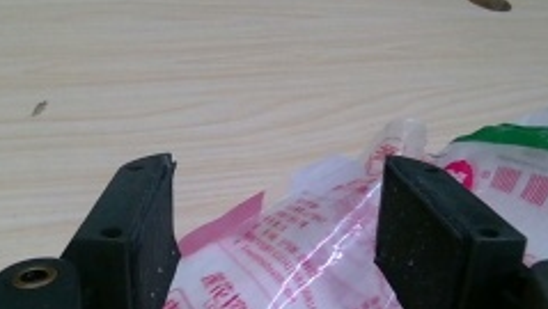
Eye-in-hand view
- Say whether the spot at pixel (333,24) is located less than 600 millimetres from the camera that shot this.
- yes
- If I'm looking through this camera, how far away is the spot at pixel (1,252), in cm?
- About 21.4 centimetres.
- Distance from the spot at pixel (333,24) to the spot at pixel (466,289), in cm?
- Estimated: 38.7 centimetres.
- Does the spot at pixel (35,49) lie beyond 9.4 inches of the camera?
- yes
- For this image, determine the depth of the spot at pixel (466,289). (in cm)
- The camera is 7.9 centimetres from the spot at pixel (466,289).
